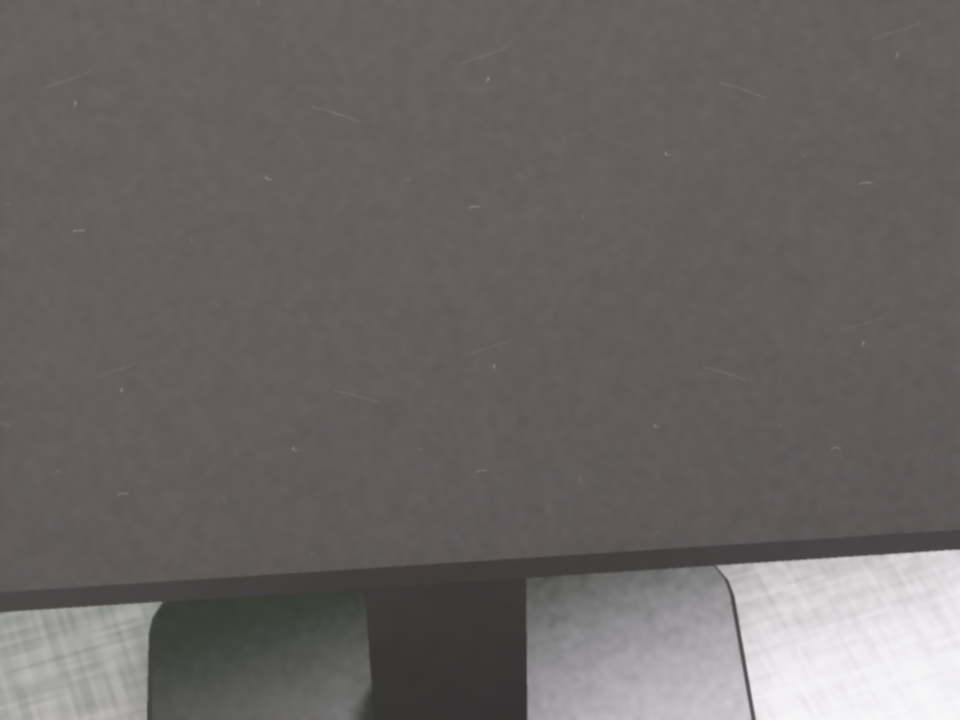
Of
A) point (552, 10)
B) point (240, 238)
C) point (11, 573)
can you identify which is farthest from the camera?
point (11, 573)

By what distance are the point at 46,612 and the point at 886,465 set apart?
0.340 m

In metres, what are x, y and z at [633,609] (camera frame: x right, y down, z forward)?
(0.057, 0.093, 1.022)

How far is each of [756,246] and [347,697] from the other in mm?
275

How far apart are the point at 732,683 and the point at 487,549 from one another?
0.469 feet

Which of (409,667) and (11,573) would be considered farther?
(409,667)

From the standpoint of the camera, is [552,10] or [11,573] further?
[11,573]

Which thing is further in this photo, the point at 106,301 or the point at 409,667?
the point at 409,667

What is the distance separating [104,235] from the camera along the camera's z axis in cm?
78.9

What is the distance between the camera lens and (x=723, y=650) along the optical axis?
1007 mm

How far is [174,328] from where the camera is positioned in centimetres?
81.7

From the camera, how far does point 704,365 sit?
845 mm

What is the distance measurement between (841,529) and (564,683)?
0.143 metres

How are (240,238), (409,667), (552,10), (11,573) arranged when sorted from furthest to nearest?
(409,667)
(11,573)
(240,238)
(552,10)

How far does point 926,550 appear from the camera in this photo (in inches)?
36.10

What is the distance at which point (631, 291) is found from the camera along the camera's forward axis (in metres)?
0.820

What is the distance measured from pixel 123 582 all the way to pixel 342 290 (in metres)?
0.150

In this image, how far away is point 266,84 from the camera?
75.3 cm

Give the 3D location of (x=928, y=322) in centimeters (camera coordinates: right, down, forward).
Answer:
(13.8, -1.2, 83.8)

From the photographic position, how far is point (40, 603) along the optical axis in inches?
35.61

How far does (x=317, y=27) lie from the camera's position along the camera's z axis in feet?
2.427

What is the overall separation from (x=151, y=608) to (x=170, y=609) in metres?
0.016

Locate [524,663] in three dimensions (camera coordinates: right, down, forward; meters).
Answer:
(0.016, 0.107, 0.961)
